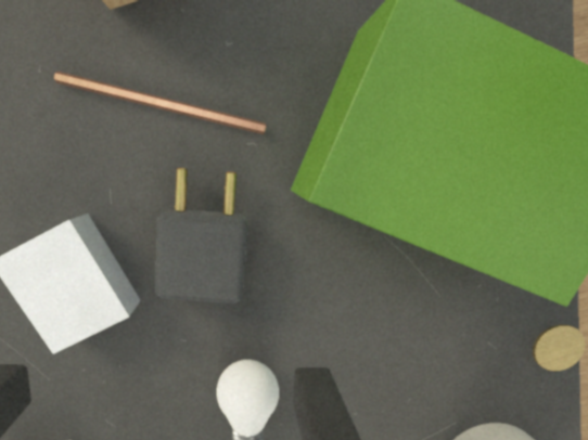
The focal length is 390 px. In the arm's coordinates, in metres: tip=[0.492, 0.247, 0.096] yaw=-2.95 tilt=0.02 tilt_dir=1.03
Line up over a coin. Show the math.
Coin: pixel (559, 347)
Going straight down, the gripper lands at: (184, 323)
Offset right in the image ≈ 0.169 m
Offset up in the image ≈ -0.007 m
Image right, in the arm's axes = (cos(yaw), sin(yaw)) = (cos(-2.95), sin(-2.95)) = (-0.982, -0.190)
Image up, in the arm's axes = (-sin(yaw), cos(yaw)) = (0.190, -0.982)
Move = offset right × image right + offset up × image up = 0.169 × (-0.982, -0.190) + (-0.007) × (0.190, -0.982) = (-0.167, -0.025) m
Goal = tip + move = (0.492, 0.247) + (-0.167, -0.025) = (0.325, 0.222) m
Distance to move = √((-0.167)² + (-0.025)²) = 0.169 m
Lined up before moving (within 0.02 m)? 0.169 ≥ 0.02, so no
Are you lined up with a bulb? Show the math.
Bulb: pixel (247, 404)
Going straight down, the gripper lands at: (184, 323)
Offset right in the image ≈ 0.028 m
Offset up in the image ≈ -0.023 m
Image right, in the arm's axes = (cos(yaw), sin(yaw)) = (cos(-2.95), sin(-2.95)) = (-0.982, -0.190)
Image up, in the arm's axes = (-sin(yaw), cos(yaw)) = (0.190, -0.982)
Move = offset right × image right + offset up × image up = 0.028 × (-0.982, -0.190) + (-0.023) × (0.190, -0.982) = (-0.032, 0.017) m
Goal = tip + move = (0.492, 0.247) + (-0.032, 0.017) = (0.460, 0.264) m
Distance to move = √((-0.032)² + 0.017²) = 0.036 m
Lined up (within 0.02 m)? 0.036 ≥ 0.02, so no
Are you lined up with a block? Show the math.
Block: pixel (67, 283)
Going straight down, the gripper lands at: (184, 323)
Offset right in the image ≈ -0.042 m
Offset up in the image ≈ 0.023 m
Image right, in the arm's axes = (cos(yaw), sin(yaw)) = (cos(-2.95), sin(-2.95)) = (-0.982, -0.190)
Image up, in the arm's axes = (-sin(yaw), cos(yaw)) = (0.190, -0.982)
Move = offset right × image right + offset up × image up = -0.042 × (-0.982, -0.190) + 0.023 × (0.190, -0.982) = (0.046, -0.015) m
Goal = tip + move = (0.492, 0.247) + (0.046, -0.015) = (0.538, 0.232) m
Distance to move = √(0.046² + (-0.015)²) = 0.048 m
Lined up (within 0.02 m)? 0.048 ≥ 0.02, so no
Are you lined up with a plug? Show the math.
Plug: pixel (201, 248)
Going straight down, the gripper lands at: (184, 323)
Offset right in the image ≈ 0.009 m
Offset up in the image ≈ 0.038 m
Image right, in the arm's axes = (cos(yaw), sin(yaw)) = (cos(-2.95), sin(-2.95)) = (-0.982, -0.190)
Image up, in the arm's axes = (-sin(yaw), cos(yaw)) = (0.190, -0.982)
Move = offset right × image right + offset up × image up = 0.009 × (-0.982, -0.190) + 0.038 × (0.190, -0.982) = (-0.002, -0.039) m
Goal = tip + move = (0.492, 0.247) + (-0.002, -0.039) = (0.490, 0.208) m
Distance to move = √((-0.002)² + (-0.039)²) = 0.039 m
Lined up (within 0.02 m)? 0.039 ≥ 0.02, so no
